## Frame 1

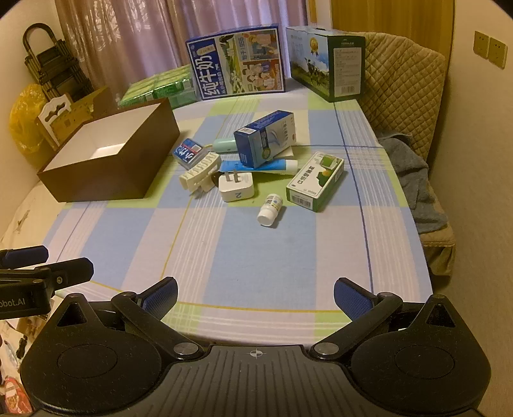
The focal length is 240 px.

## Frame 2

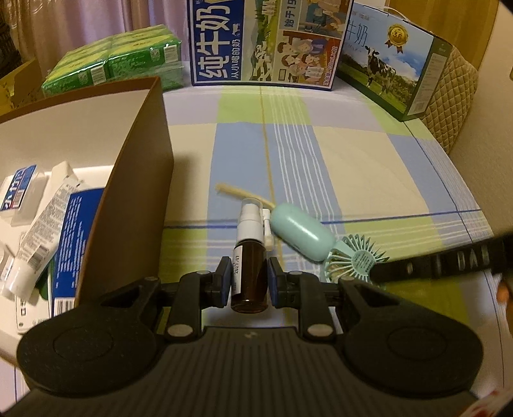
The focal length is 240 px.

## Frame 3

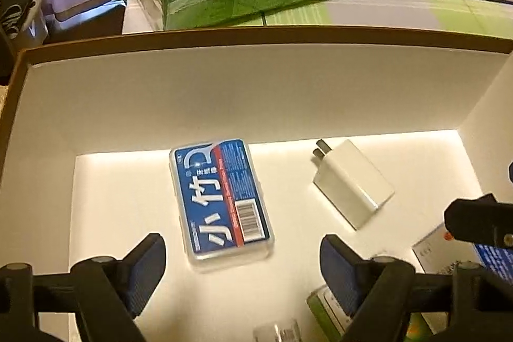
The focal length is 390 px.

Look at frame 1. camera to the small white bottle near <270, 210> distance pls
The small white bottle near <270, 210> sits about 361 millimetres away.

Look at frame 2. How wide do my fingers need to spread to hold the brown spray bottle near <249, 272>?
Looks like 22 millimetres.

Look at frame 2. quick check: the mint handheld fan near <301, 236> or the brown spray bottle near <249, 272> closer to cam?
The closer one is the brown spray bottle.

